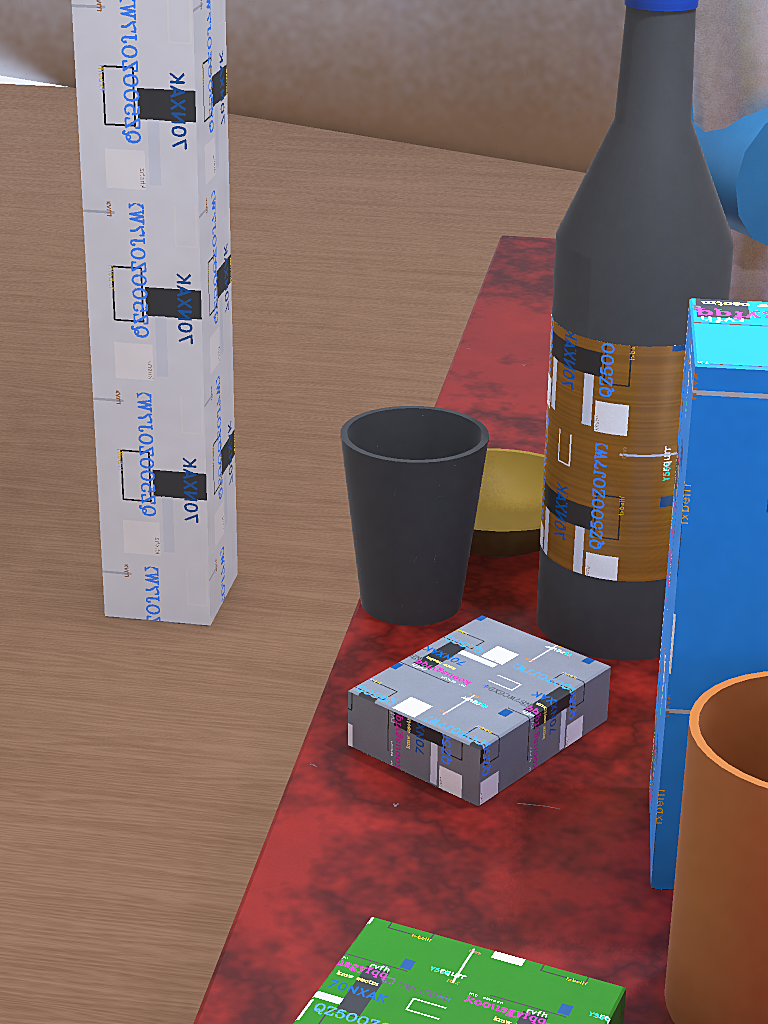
Find the distance between the bottle at <626, 347> and the camera. A rough figure will do.
0.8 m.
Distance of the surface at <169, 449> from camera < 2 m? Answer yes or no.
No.
Give me the range from the camera to the cup at <413, 508>. A rough figure will do.
0.9 m.
